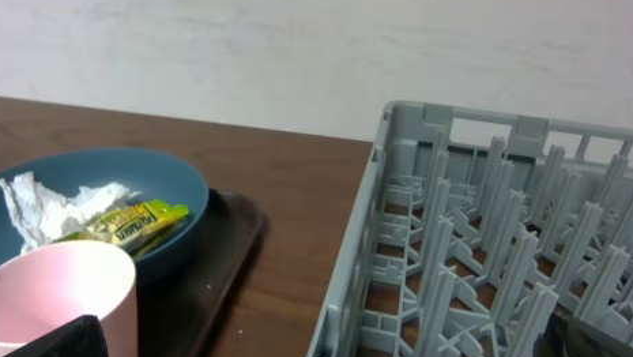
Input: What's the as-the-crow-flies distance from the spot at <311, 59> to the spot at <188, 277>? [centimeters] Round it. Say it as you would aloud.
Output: Thirty-four centimetres.
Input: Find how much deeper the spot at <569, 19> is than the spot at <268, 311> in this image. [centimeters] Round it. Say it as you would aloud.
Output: Seventeen centimetres.
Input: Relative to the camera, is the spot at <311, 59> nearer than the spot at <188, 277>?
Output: No.
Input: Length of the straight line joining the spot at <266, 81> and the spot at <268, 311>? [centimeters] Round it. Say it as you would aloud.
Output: Thirty-six centimetres.
